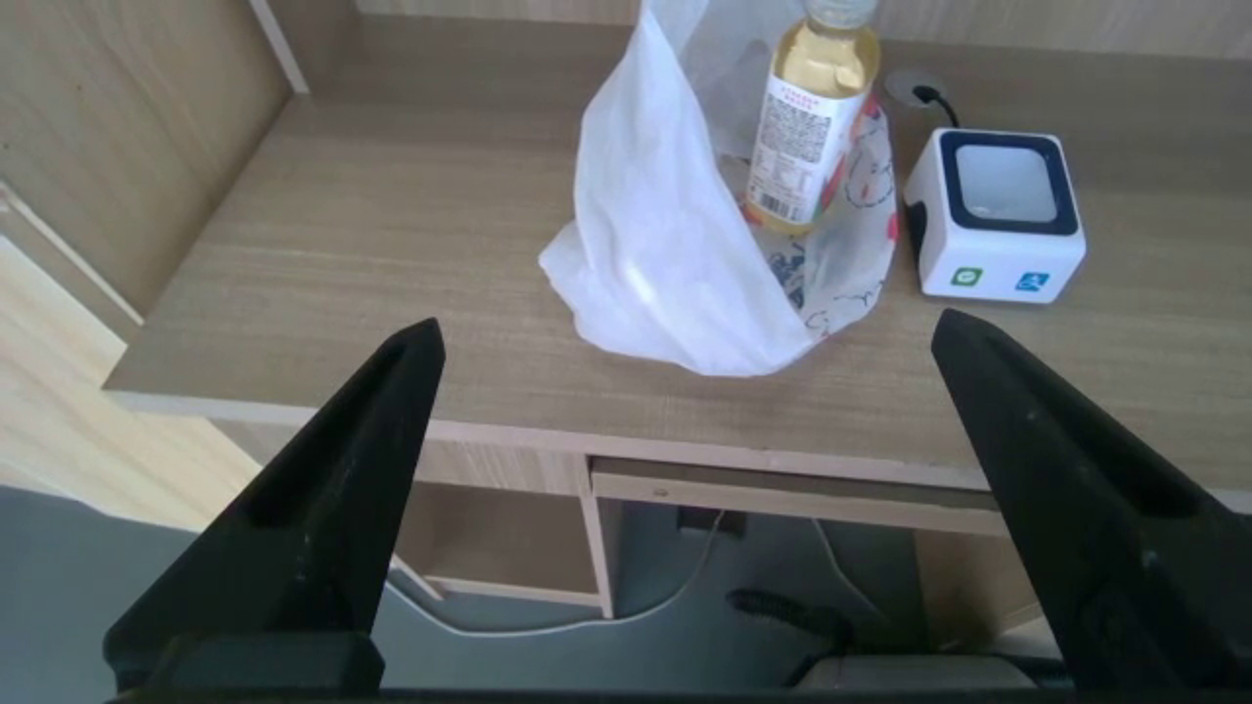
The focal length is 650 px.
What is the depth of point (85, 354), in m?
0.519
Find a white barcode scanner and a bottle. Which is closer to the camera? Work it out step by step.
White barcode scanner: pixel (988, 192), depth ≈ 44.7 cm
Bottle: pixel (824, 69), depth ≈ 39.2 cm
Comparison: 39.2 < 44.7
Closer to the camera: bottle
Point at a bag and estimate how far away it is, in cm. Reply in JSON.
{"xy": [697, 292], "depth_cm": 37.8}
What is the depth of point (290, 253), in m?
0.486
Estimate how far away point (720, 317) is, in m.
0.376
